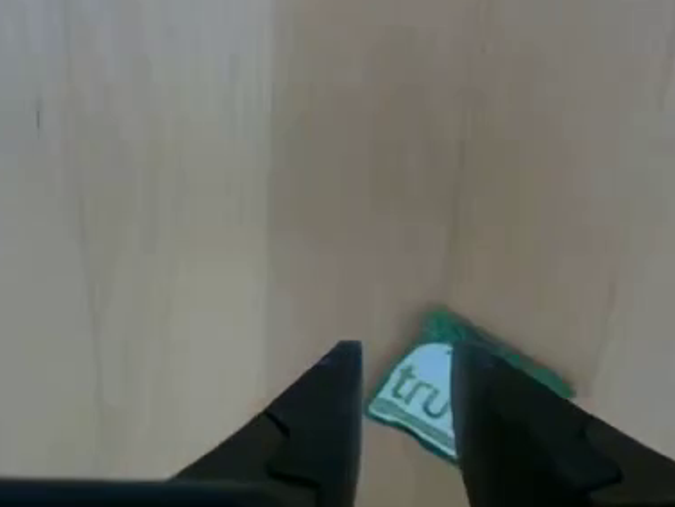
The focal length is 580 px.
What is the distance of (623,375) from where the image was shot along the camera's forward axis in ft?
0.552

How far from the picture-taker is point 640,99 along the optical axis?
0.471 feet

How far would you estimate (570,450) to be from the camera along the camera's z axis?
0.064 meters

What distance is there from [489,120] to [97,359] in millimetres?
123

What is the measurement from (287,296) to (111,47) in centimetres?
7.4

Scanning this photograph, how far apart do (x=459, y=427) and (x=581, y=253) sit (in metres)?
0.081

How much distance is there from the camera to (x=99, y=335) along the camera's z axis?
0.159 metres

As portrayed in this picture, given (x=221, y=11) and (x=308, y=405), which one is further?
(x=221, y=11)

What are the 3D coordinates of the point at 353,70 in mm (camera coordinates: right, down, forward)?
(4, -44, 139)

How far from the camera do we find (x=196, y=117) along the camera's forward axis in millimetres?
141

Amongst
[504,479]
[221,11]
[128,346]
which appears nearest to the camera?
[504,479]

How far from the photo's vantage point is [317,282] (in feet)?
0.511

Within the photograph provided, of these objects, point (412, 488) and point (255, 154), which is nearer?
point (255, 154)

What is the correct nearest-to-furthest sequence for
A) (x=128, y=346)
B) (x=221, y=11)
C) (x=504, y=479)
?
1. (x=504, y=479)
2. (x=221, y=11)
3. (x=128, y=346)

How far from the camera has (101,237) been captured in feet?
0.492

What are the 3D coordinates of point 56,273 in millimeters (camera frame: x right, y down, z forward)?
(-74, 5, 153)

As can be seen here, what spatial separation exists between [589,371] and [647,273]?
0.033 metres

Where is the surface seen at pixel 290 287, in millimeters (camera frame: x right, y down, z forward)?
(-13, 9, 156)

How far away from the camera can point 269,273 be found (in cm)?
15.5

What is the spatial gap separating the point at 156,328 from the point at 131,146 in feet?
0.163

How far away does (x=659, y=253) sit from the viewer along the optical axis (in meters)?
0.157

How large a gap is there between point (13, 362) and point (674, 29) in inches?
7.56

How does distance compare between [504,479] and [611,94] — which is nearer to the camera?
[504,479]
